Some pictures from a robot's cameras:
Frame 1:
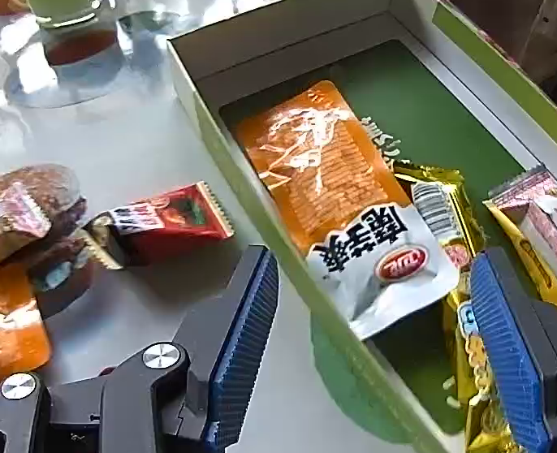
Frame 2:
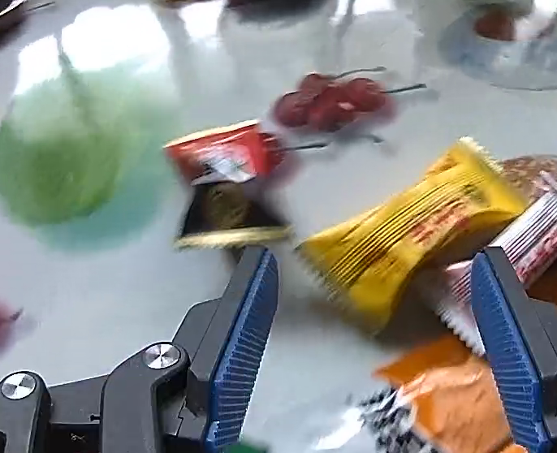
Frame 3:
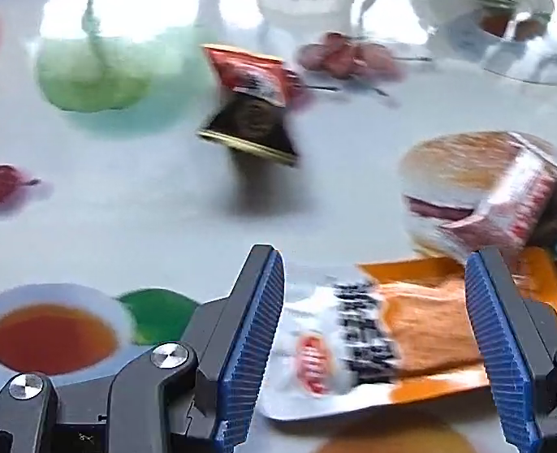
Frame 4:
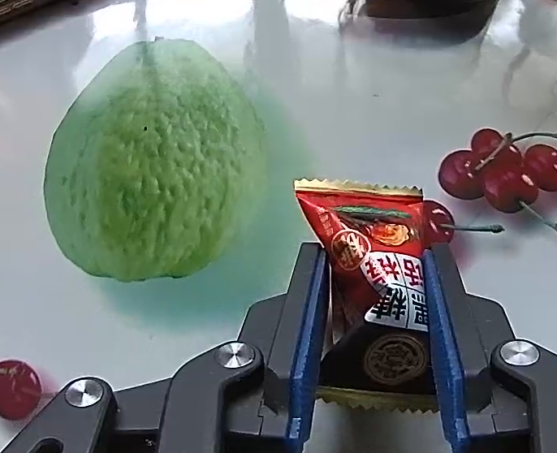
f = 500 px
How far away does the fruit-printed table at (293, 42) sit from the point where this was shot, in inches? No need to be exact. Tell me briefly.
7 inches.
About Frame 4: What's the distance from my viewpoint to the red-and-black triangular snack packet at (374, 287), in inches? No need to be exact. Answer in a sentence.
It's 4 inches away.
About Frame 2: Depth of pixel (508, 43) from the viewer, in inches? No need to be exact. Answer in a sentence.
It's 9 inches away.
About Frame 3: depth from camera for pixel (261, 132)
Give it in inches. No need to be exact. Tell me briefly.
Depth: 7 inches.
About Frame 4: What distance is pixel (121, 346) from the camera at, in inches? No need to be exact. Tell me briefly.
Roughly 5 inches.
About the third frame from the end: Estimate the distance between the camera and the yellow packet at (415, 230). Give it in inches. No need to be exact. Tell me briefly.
Depth: 6 inches.
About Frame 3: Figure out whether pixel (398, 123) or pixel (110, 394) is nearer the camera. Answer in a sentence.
I'd say pixel (110, 394).
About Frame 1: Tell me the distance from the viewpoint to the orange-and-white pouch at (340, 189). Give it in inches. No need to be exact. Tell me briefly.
Depth: 8 inches.
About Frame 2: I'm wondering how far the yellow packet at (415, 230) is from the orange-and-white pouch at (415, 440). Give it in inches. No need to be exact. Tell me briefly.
Looks like 3 inches.
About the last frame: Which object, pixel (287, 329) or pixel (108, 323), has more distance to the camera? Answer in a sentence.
It would be pixel (108, 323).
